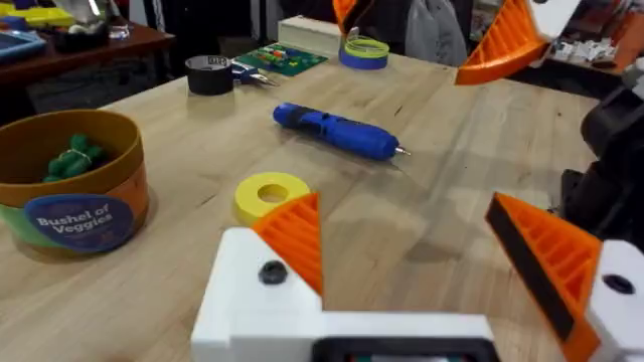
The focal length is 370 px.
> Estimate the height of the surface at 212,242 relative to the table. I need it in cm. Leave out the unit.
0.0
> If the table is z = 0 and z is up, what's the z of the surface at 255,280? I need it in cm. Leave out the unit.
20.2
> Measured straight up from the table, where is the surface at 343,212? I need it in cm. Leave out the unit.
0.0
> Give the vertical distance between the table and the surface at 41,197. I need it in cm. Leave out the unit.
8.8
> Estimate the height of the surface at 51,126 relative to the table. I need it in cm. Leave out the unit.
8.6
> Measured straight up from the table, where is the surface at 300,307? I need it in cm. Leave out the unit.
20.5
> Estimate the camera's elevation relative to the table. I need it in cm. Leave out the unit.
28.1
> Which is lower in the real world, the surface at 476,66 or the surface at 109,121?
surface at 109,121
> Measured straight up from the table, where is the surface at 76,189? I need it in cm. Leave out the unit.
8.8
